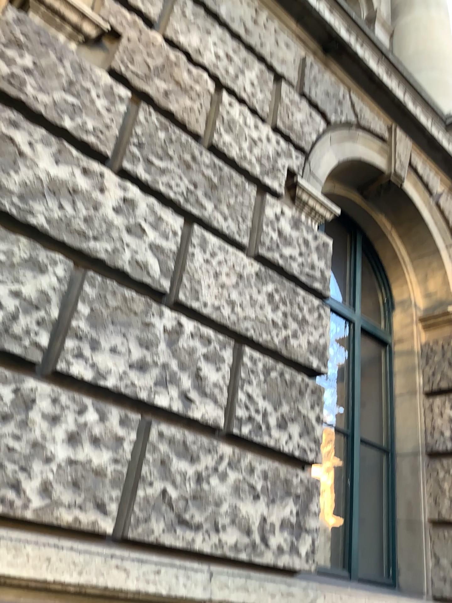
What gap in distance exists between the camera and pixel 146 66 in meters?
2.69

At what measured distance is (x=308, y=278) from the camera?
3.07 metres

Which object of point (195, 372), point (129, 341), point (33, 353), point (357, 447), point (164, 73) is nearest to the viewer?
point (33, 353)

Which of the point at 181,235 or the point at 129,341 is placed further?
the point at 181,235

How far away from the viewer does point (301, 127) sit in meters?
3.58

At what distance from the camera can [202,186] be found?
270 cm

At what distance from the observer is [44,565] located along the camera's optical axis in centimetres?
161

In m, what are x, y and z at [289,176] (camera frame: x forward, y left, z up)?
(3.27, -0.42, 0.78)

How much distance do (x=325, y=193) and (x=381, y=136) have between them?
2.64 feet

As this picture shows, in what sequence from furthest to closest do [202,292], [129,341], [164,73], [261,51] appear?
[261,51] > [164,73] > [202,292] > [129,341]

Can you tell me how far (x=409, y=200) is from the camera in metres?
4.62

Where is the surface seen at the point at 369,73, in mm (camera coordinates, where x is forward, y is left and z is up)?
(4344, -1254, 1929)

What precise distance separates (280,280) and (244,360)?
1.91 ft

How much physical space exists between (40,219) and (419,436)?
343cm

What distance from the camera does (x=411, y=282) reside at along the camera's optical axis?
4.72m

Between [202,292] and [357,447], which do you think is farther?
[357,447]

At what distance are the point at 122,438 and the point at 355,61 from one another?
12.2ft

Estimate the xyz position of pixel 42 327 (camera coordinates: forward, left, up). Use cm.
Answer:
(188, 69, -12)

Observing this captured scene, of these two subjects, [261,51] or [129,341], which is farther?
[261,51]

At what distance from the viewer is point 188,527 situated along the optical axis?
2045 mm

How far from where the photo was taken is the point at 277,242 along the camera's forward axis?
295 cm

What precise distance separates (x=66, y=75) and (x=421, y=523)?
3.81m

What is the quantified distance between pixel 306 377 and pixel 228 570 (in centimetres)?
109
